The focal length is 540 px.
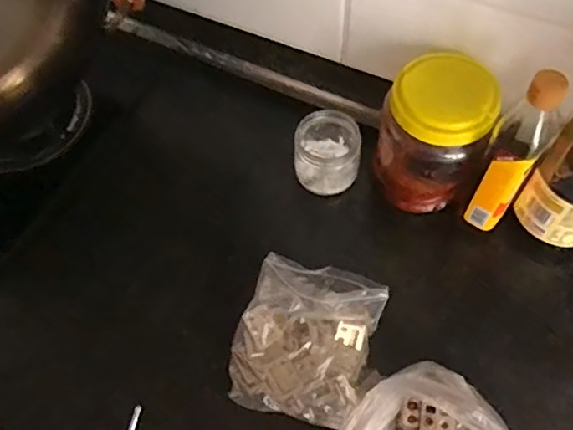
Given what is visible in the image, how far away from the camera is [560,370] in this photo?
618 mm

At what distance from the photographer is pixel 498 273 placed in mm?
694

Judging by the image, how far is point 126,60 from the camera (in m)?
0.791

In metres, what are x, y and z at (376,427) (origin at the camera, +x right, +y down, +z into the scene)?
(0.090, 0.211, 0.542)

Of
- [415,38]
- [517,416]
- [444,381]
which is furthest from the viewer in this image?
[415,38]

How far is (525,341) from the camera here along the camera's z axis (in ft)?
2.091

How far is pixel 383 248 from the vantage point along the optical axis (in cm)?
71.7

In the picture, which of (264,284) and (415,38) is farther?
(415,38)

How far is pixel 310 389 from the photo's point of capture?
570 mm

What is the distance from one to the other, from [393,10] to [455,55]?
0.100 metres

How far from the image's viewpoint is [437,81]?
0.602 metres

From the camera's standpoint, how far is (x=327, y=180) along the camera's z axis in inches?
28.37

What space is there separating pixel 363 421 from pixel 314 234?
0.257 metres

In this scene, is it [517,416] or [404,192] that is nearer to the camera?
[517,416]

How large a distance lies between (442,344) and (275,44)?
50.7cm

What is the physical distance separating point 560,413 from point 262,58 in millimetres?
632

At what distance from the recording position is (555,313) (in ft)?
2.129

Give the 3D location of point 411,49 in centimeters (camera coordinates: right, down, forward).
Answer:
(15.7, -20.8, 68.7)

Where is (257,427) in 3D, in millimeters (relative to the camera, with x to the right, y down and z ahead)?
(-33, 239, 614)

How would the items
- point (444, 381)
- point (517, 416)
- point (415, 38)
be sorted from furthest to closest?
point (415, 38) > point (517, 416) > point (444, 381)

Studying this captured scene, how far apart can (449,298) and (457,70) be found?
0.277m

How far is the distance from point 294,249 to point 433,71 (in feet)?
0.902

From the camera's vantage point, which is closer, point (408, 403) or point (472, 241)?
point (408, 403)
